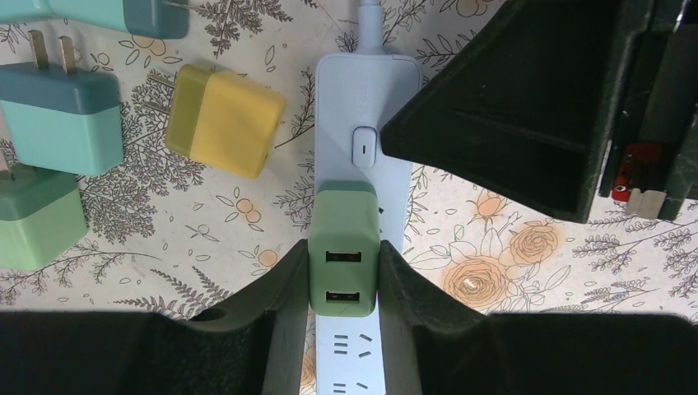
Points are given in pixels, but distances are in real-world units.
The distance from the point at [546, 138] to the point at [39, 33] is 20.7 centimetres.
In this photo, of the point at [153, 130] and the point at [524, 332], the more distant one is the point at [153, 130].
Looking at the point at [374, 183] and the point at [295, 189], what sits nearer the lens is the point at [374, 183].
